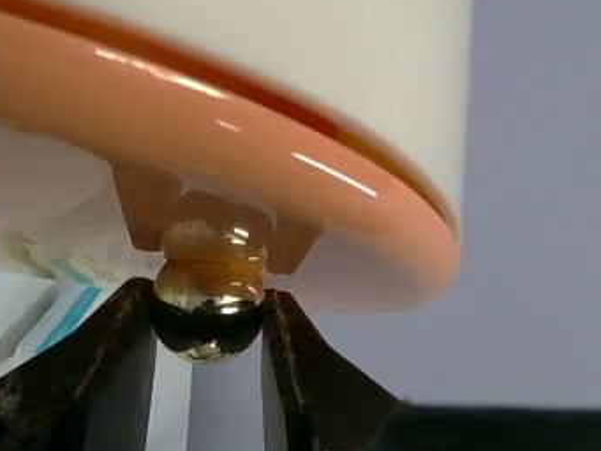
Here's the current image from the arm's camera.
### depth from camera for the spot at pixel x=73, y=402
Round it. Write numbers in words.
eight centimetres

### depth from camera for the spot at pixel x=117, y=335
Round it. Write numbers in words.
eleven centimetres

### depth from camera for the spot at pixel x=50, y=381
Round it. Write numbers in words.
nine centimetres

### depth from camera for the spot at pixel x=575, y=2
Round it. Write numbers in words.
fifty-seven centimetres

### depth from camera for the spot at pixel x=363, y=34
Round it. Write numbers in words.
nine centimetres

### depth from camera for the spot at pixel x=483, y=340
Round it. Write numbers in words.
sixty centimetres

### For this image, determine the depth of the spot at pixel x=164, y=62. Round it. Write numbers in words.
seven centimetres

